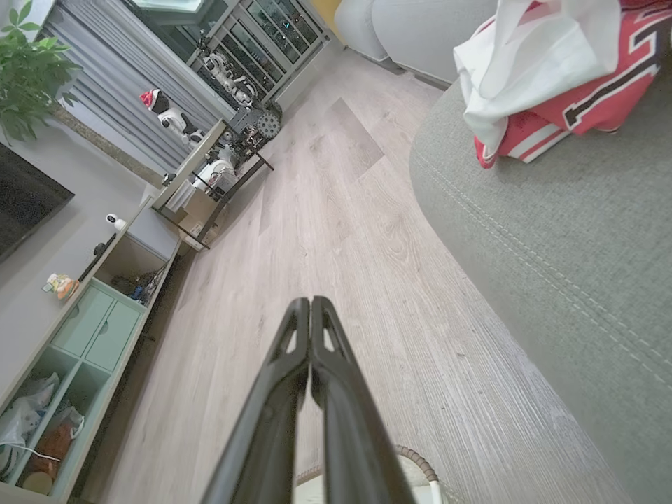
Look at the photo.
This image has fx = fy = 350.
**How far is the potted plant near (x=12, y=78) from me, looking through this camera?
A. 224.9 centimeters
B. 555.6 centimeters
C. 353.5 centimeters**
A. 224.9 centimeters

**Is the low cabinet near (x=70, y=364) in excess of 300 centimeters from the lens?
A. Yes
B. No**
B. No

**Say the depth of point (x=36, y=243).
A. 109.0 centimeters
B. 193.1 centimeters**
B. 193.1 centimeters

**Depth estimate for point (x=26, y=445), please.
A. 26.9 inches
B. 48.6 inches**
B. 48.6 inches

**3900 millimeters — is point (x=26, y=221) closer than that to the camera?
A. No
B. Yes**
B. Yes

